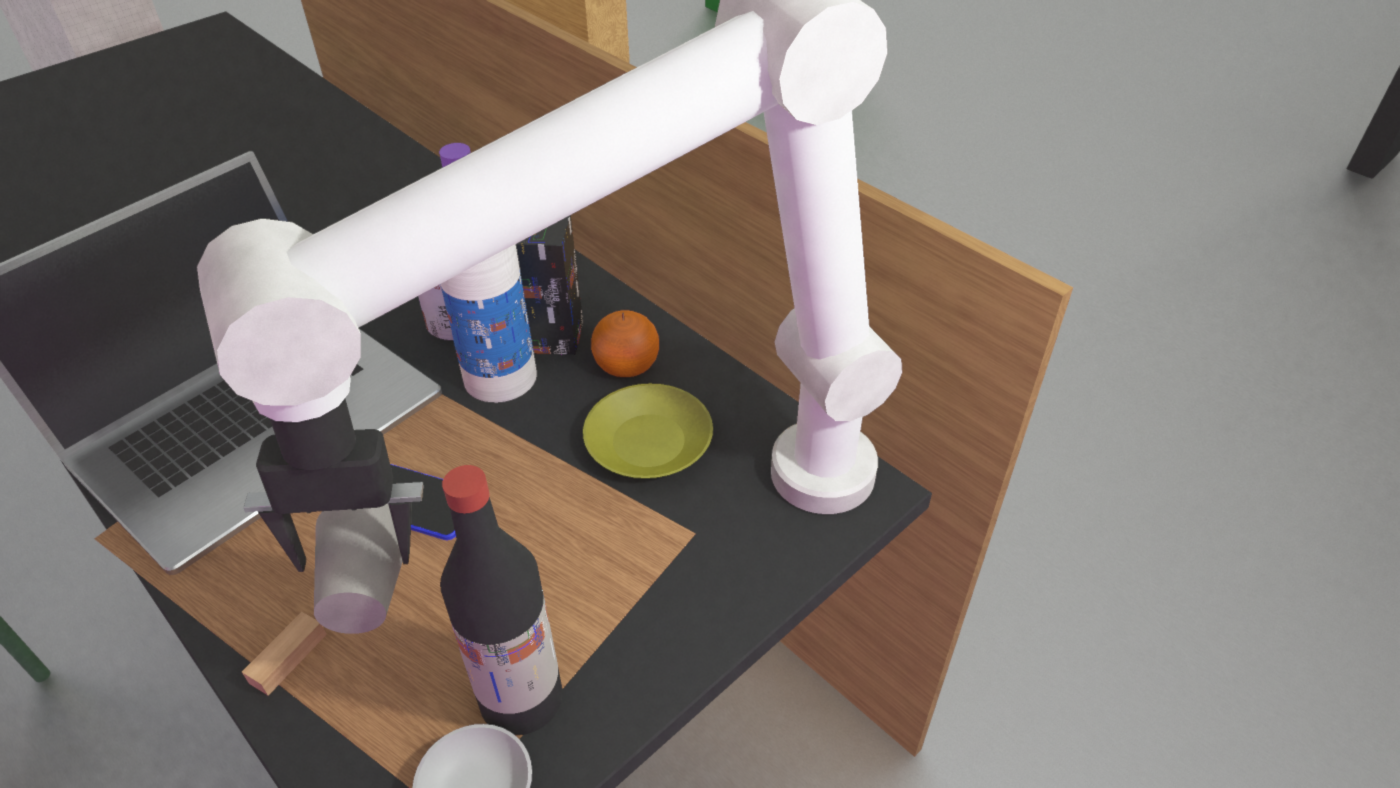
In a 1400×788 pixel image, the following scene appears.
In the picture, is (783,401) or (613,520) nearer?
(613,520)

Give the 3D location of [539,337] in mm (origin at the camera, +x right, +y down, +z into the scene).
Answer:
(-197, -69, 1216)

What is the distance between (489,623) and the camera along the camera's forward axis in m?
0.750

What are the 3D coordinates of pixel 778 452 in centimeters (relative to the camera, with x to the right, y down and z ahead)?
(8.5, 6.3, 106.8)

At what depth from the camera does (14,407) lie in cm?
236.8

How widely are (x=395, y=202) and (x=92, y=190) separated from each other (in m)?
1.138

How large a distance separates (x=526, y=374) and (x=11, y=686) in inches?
54.72

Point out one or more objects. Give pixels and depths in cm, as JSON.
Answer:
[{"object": "cup", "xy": [355, 568], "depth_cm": 80.8}, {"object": "plate", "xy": [647, 430], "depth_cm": 113.5}]

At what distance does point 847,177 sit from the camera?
774 millimetres

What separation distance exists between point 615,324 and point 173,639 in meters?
1.311

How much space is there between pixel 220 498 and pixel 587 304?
19.54 inches

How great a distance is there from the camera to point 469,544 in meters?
0.718

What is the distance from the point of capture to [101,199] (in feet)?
4.878

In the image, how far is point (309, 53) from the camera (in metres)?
3.692

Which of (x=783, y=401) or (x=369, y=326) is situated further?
(x=369, y=326)

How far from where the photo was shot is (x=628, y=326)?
1158mm

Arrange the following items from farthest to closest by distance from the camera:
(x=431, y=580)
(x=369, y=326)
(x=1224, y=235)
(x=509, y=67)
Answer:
(x=1224, y=235) → (x=509, y=67) → (x=369, y=326) → (x=431, y=580)

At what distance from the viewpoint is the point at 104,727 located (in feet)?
5.855
